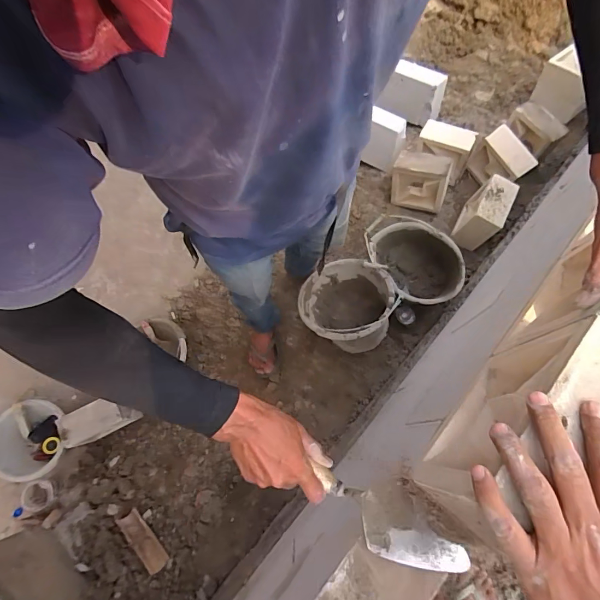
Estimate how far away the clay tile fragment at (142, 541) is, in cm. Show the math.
Edges: (125, 516), (161, 569)
Real size ≈ 19.8 cm
Apparent size = √((161 − 125)² + (569 − 516)²) = 64 px
Focal length ≈ 380 px
Depth = focal length × real size / apparent size = 380 × 19.8 / 64 = 117.6 cm
